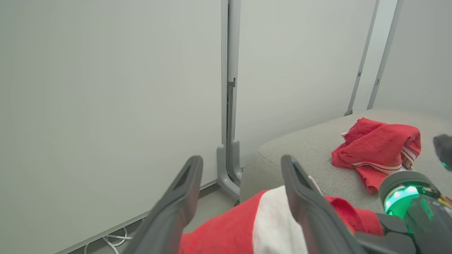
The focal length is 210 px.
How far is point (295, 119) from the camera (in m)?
1.13
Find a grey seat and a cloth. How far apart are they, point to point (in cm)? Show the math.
Grey seat: pixel (310, 143), depth ≈ 61.6 cm
Cloth: pixel (380, 148), depth ≈ 43.2 cm
Gap across the image ≈ 9.3 cm
Depth gap = 61.6 − 43.2 = 18.4 cm
Straight-line distance = √(gap across the image² + depth gap²) = √(9.3² + 18.4²) = 20.6 cm
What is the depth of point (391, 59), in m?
1.24
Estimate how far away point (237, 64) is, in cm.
76.0
